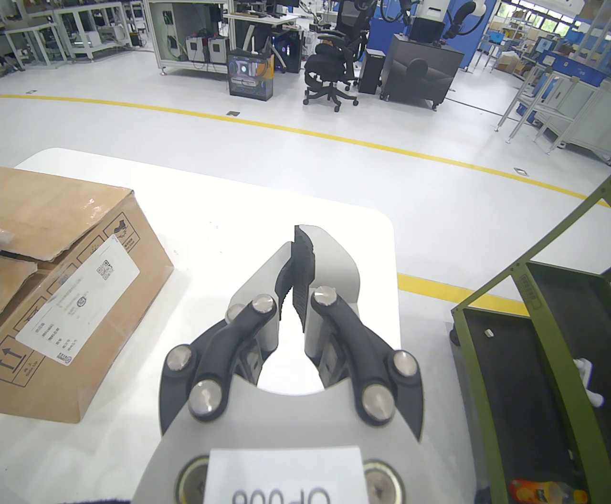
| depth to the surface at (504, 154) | 231 cm |
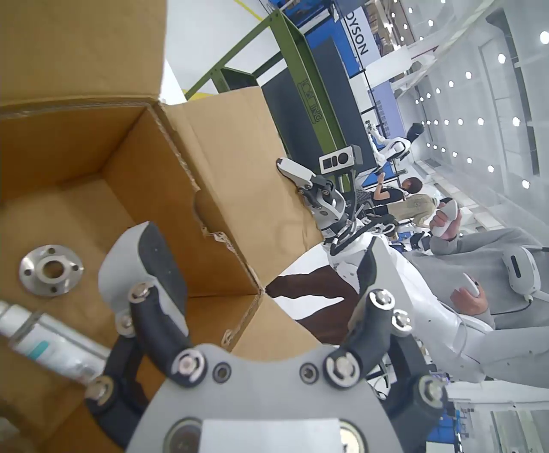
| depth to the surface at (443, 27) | 395 cm |
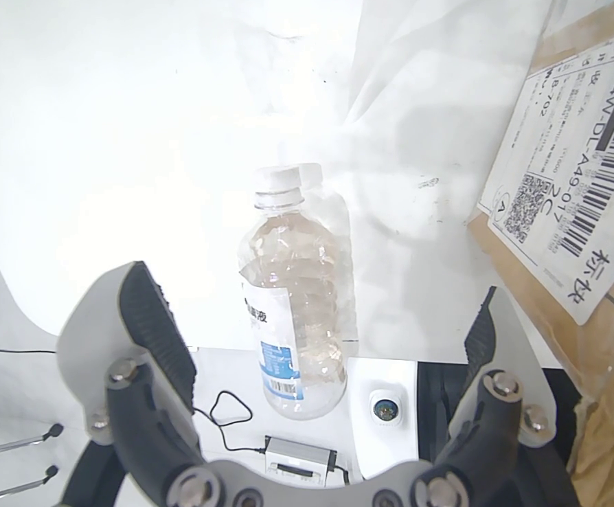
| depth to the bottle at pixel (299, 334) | 21 cm |
